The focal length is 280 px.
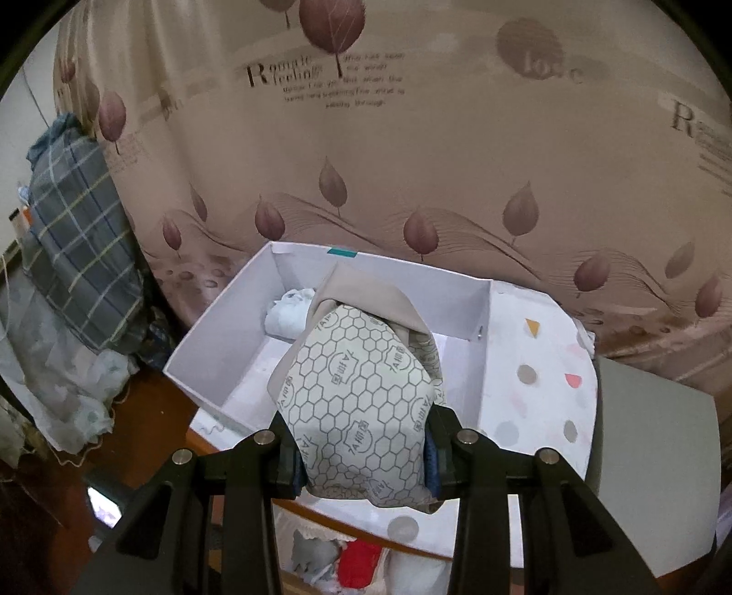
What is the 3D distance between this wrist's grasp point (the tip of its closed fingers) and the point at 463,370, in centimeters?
25.1

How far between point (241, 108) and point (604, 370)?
2.417 ft

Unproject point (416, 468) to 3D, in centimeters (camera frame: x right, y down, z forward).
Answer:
(1.6, 4.9, 7.8)

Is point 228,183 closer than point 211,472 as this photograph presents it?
No

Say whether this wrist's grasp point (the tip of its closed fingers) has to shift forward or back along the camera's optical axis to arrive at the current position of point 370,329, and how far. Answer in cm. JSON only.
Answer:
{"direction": "back", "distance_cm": 2.7}

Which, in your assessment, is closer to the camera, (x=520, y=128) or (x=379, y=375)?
(x=379, y=375)

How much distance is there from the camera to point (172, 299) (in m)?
0.653

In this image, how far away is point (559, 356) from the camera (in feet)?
1.107

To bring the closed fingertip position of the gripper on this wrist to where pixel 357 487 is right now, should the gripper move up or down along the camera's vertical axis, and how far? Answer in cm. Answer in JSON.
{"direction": "down", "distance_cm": 2.2}

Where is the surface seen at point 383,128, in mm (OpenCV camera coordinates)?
(24, -245, 320)

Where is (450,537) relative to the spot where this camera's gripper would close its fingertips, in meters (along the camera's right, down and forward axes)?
(0.084, 0.188, 0.075)

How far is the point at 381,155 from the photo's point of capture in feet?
1.162

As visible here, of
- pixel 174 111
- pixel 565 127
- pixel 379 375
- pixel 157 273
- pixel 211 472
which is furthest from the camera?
pixel 157 273

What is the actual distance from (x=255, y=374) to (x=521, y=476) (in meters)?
0.349

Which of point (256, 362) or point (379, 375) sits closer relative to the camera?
point (379, 375)

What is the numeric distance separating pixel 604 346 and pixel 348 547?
58.1cm

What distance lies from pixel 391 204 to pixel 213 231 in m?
0.374

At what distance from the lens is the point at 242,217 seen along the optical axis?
0.492 metres

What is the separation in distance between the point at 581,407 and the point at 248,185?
2.102 feet

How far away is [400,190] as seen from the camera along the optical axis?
0.388 meters

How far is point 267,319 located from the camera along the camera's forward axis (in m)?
0.379

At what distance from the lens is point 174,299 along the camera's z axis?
0.651 m

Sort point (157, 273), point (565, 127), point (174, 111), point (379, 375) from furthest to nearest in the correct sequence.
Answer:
1. point (157, 273)
2. point (174, 111)
3. point (565, 127)
4. point (379, 375)

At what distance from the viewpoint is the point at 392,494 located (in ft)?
0.255

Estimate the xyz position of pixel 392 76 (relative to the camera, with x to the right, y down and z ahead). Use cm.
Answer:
(3.4, -28.7, 25.5)

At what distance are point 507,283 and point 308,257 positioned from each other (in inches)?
12.77

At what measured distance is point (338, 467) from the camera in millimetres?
80
